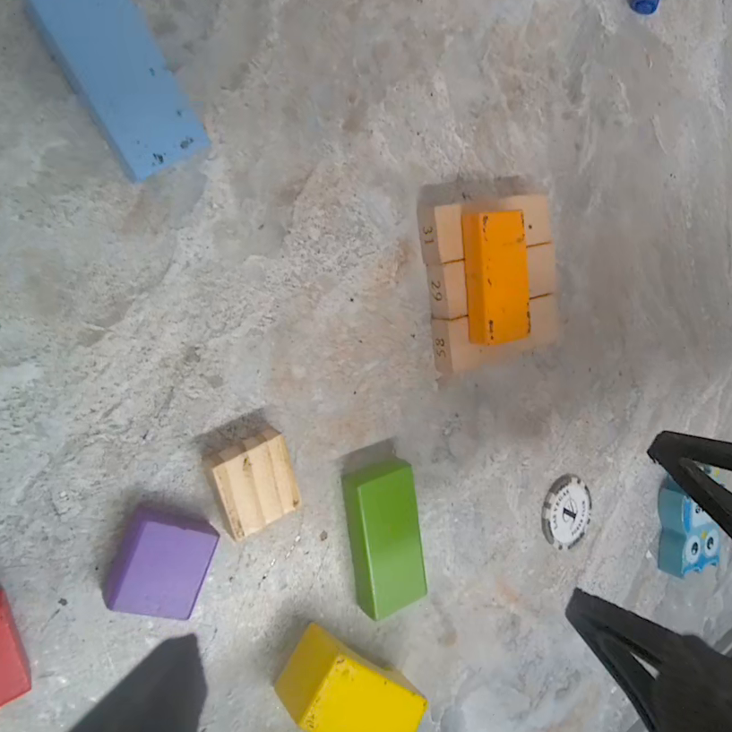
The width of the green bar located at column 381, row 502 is 3.1cm.
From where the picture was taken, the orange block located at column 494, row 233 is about 27.8cm away.
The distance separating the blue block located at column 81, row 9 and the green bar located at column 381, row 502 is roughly 20.4cm.
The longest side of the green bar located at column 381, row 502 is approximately 6.4cm.
